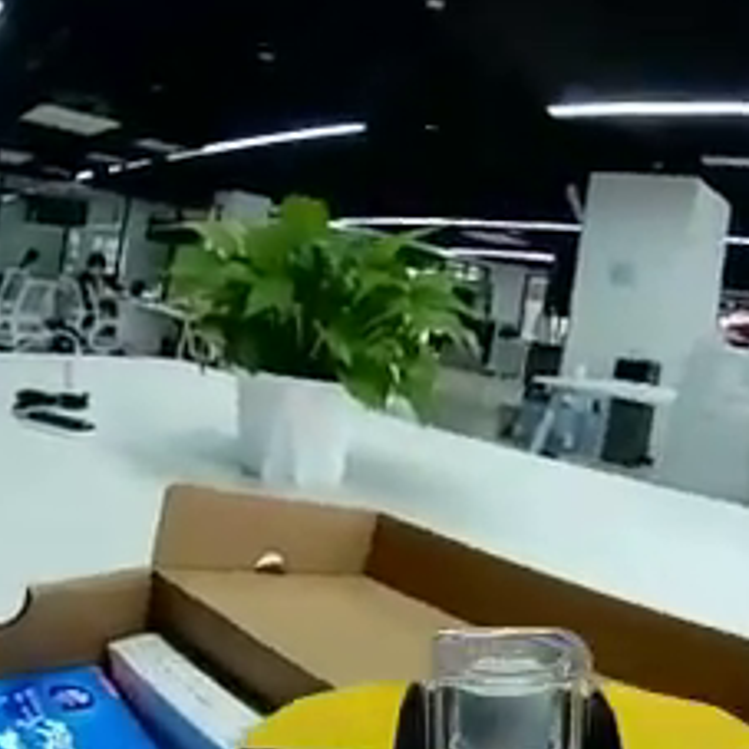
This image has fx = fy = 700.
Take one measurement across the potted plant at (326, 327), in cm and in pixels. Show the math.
Physical span ≈ 28.6 cm
Endpoints: (232, 368), (453, 273)
Span in the image = √((453 − 232)² + (368 − 273)²) = 241 px
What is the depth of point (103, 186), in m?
4.950
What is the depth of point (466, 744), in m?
0.098
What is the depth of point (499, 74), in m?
4.015
